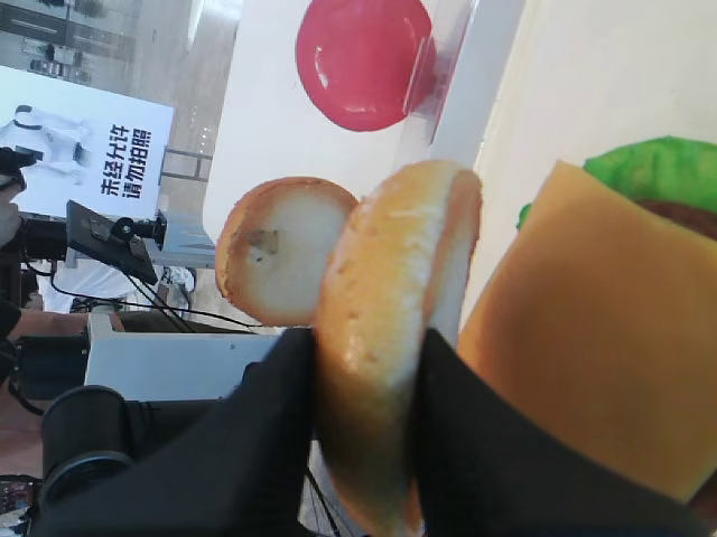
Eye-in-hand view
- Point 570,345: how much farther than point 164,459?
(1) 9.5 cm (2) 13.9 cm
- (1)
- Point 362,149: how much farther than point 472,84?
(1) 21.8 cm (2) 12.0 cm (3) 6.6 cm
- (2)
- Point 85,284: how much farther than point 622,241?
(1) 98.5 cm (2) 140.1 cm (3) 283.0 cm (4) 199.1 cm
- (2)
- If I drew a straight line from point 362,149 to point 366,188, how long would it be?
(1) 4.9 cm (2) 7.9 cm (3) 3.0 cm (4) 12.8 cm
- (3)
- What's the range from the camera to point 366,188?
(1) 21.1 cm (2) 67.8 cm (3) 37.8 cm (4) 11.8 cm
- (3)
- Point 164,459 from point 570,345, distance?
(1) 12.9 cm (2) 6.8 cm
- (1)
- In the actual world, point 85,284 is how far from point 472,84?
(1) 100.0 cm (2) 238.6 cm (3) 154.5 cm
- (3)
